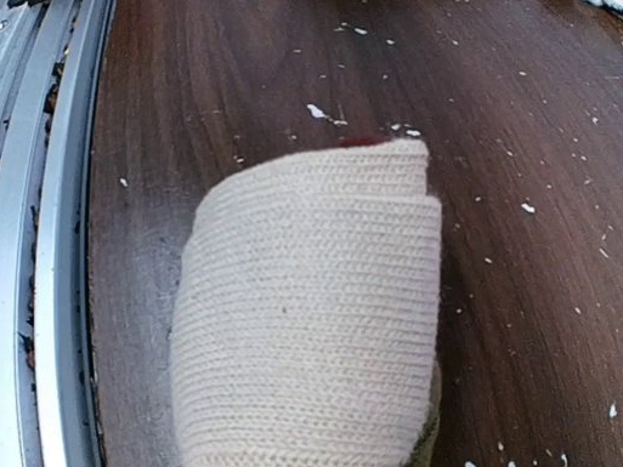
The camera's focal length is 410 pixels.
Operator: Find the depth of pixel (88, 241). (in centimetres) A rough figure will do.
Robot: 13cm.
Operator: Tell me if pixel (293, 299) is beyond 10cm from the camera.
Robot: Nope.
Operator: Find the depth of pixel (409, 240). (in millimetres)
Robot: 70mm.
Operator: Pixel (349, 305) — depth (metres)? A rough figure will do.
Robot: 0.07m.
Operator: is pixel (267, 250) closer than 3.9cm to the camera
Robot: Nope.
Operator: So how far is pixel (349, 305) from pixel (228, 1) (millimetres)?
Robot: 194mm.
